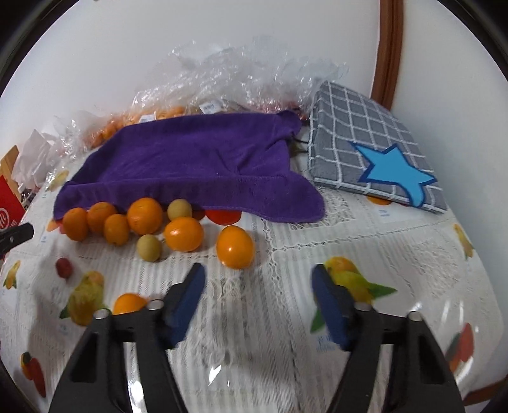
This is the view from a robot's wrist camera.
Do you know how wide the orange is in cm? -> 3.2 cm
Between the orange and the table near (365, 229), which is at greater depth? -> The table
